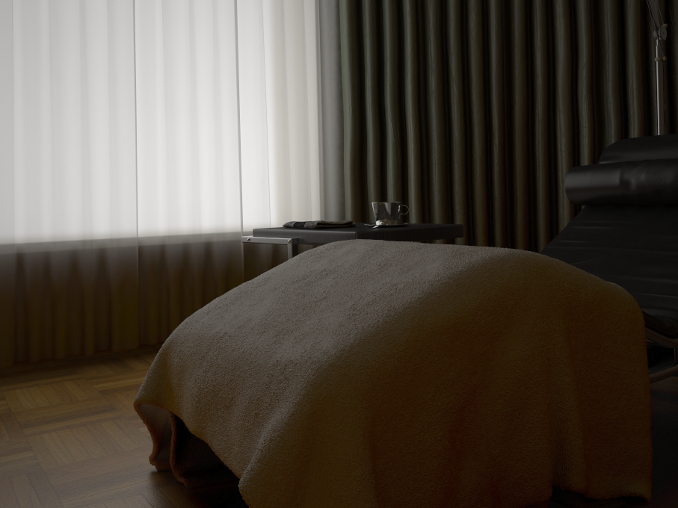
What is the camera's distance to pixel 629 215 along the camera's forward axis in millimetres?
2019

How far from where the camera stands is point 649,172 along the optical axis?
1905mm

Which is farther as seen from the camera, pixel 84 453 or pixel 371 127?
pixel 371 127

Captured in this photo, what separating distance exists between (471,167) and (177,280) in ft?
4.58

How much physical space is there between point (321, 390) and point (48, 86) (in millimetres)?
1984

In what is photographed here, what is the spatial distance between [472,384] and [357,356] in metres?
0.23

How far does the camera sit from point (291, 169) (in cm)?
303

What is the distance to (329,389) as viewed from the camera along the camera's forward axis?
984mm

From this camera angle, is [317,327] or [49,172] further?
[49,172]

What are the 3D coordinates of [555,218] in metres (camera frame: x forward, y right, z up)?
(3.05, 1.00, 0.17)

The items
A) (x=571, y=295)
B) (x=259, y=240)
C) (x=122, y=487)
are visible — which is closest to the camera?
(x=571, y=295)

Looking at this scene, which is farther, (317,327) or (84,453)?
(84,453)

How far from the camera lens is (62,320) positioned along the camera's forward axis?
8.19 feet

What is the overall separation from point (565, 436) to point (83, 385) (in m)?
1.67

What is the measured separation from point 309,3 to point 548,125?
1248mm

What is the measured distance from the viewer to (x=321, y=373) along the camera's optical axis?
1.00 metres

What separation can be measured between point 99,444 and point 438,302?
108 centimetres

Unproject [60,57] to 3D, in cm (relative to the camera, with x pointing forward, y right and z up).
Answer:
(244, -105, 74)

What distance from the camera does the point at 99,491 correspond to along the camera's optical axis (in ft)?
4.77

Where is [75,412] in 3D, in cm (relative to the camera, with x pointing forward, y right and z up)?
(199, -78, -47)

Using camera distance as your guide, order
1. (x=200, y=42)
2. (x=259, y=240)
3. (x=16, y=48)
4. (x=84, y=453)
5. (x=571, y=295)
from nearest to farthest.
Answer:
(x=571, y=295) < (x=84, y=453) < (x=259, y=240) < (x=16, y=48) < (x=200, y=42)

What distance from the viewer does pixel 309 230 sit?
2046mm

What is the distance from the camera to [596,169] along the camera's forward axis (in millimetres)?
2065
